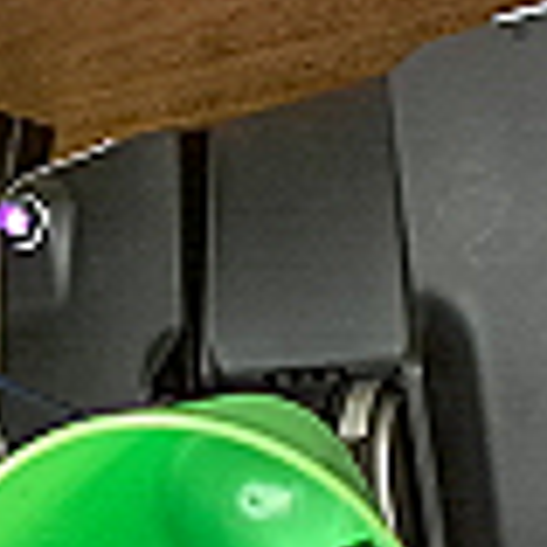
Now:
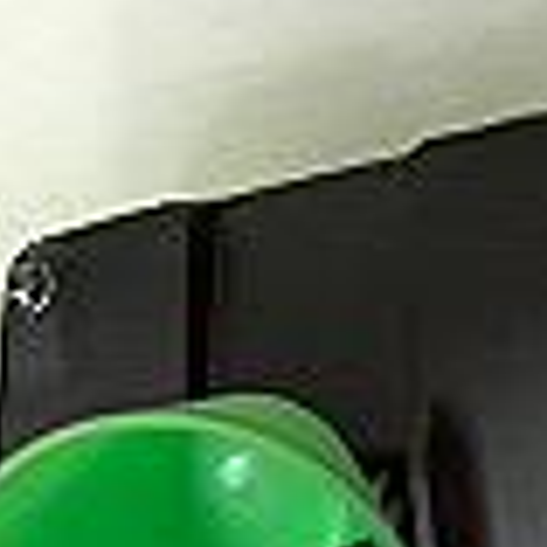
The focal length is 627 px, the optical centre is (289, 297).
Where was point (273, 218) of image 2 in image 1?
[264, 141]
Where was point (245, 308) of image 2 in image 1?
[239, 232]
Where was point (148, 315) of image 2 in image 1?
[142, 242]
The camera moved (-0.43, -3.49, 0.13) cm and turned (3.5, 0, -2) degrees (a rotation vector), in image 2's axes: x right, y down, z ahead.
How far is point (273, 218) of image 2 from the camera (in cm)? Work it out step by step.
In image 1: (264, 141)
Lens distortion: small
Without the rotation = (264, 141) rotated by (-3.5, 0, 2) degrees = (269, 180)
Disparity in y = 180 - 218 = -38 px
Pixels from centre = 180 - 297 = -117 px
Depth = (focal length * move down - pixels from centre * move ahead) / disparity = (627 * (-3.49) - (-117) * 0.13) / (-38) = (-2188.23 - (-15.21)) / (-38) = -2173.02 / (-38) = 57.2 cm
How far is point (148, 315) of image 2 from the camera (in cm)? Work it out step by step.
In image 1: (142, 242)
Lens distortion: small
Without the rotation = (142, 242) rotated by (-3.5, 0, 2) degrees = (144, 275)
Disparity in y = 275 - 315 = -40 px
Pixels from centre = 275 - 297 = -22 px
Depth = (focal length * move down - pixels from centre * move ahead) / disparity = (627 * (-3.49) - (-22) * 0.13) / (-40) = (-2188.23 - (-2.86)) / (-40) = -2185.37 / (-40) = 54.6 cm
